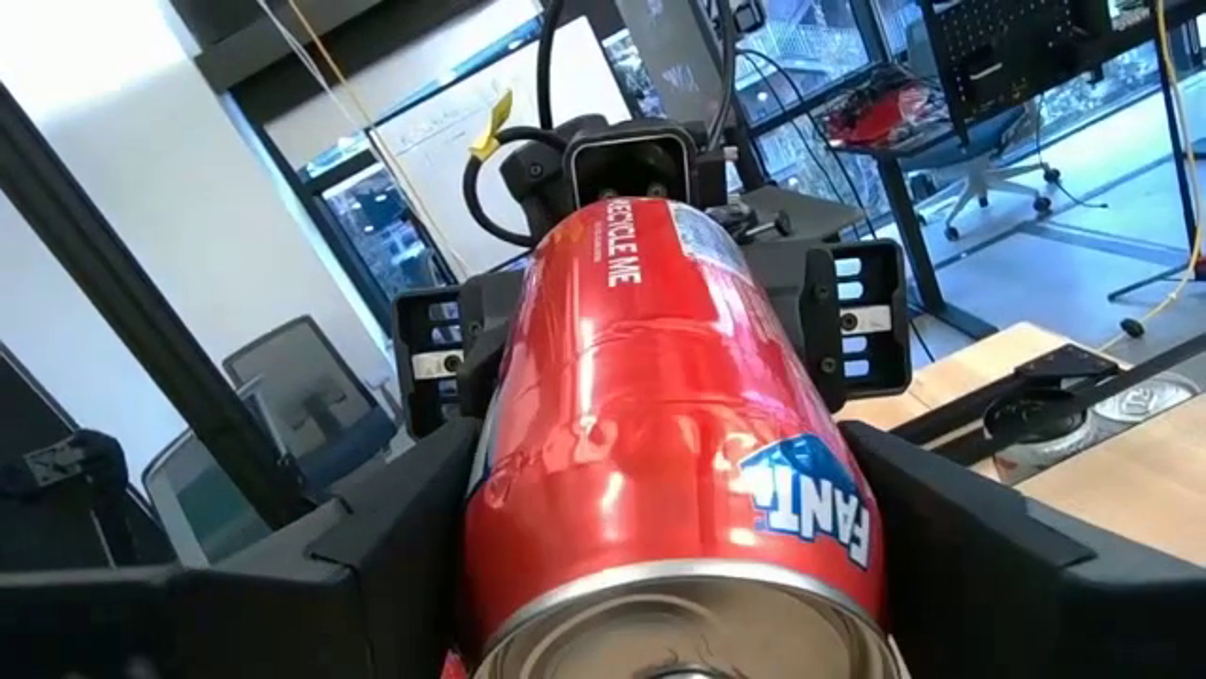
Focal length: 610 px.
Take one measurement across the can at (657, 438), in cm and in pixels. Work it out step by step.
Real span: about 5.0 cm
Edges: (483, 438), (841, 438)
Apparent span = 841 - 483 = 358 px
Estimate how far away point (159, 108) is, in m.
2.94
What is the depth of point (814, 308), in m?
0.20
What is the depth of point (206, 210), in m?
3.02
